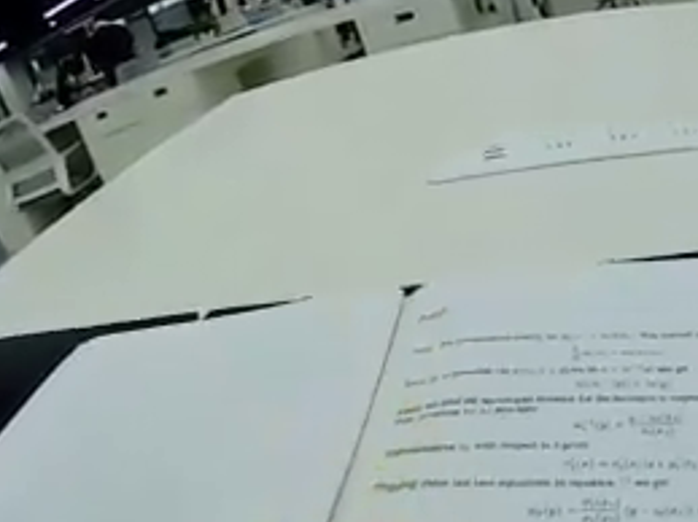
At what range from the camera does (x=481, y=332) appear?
0.183m

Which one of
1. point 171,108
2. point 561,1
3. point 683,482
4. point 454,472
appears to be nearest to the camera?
point 683,482

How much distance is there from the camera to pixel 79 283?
0.378 m

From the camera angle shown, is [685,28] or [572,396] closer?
[572,396]

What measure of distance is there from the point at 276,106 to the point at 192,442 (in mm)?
627

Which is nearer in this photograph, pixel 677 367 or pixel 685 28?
pixel 677 367

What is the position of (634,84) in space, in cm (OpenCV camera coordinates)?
(23.4, -14.4, 40.4)

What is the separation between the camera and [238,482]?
15.6cm

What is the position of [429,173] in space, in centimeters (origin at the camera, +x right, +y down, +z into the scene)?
(5.1, -5.5, 35.1)

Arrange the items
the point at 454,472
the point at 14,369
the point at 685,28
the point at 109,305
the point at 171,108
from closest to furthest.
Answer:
1. the point at 454,472
2. the point at 14,369
3. the point at 109,305
4. the point at 685,28
5. the point at 171,108

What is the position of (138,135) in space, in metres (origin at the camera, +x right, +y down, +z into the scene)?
(-0.962, -0.604, 2.492)

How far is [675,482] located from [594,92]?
37.1 centimetres

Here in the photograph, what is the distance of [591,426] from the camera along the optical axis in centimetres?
13.5

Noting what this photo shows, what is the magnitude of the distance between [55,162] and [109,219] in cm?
265.3

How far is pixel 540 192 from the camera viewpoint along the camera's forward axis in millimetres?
284

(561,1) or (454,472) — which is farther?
(561,1)

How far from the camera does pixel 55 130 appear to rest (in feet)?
9.337

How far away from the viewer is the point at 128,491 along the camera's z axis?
0.166 meters

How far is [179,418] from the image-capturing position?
195 mm

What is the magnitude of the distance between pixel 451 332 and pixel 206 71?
2530 millimetres

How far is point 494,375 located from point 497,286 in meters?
0.048

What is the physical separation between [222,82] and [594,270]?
263.4cm

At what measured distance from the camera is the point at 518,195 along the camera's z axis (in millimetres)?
289
